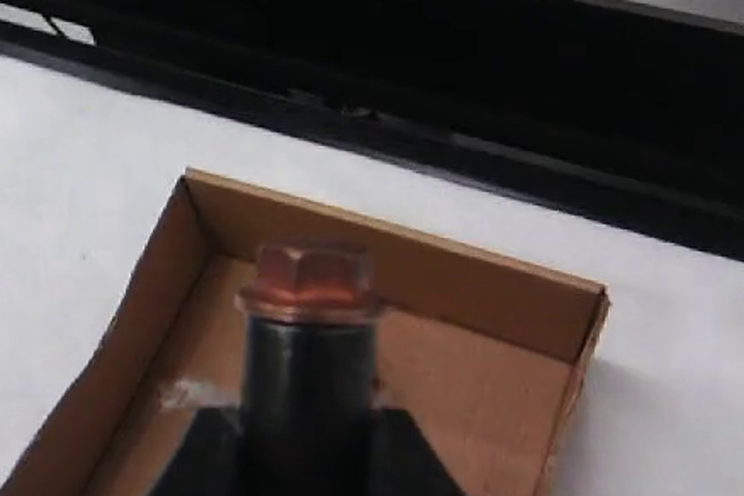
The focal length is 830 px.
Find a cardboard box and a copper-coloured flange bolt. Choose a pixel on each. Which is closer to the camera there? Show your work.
Cardboard box: pixel (484, 333), depth ~ 29.5 cm
Copper-coloured flange bolt: pixel (308, 282), depth ~ 10.4 cm
Depths: 10.4 < 29.5
Closer: copper-coloured flange bolt
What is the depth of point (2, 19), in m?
0.41
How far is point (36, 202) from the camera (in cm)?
34.6
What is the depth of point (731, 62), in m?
0.29
